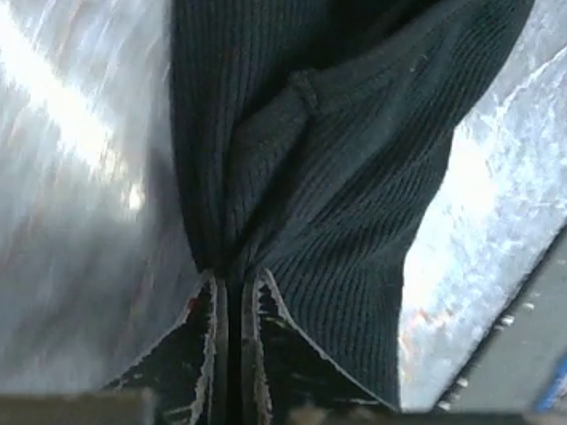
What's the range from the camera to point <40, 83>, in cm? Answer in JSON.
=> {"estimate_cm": 11.4}
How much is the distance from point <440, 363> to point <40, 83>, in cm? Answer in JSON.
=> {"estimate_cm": 17.1}
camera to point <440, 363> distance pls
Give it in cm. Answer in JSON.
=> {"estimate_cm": 22.8}
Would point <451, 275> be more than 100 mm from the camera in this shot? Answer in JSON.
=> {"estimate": true}
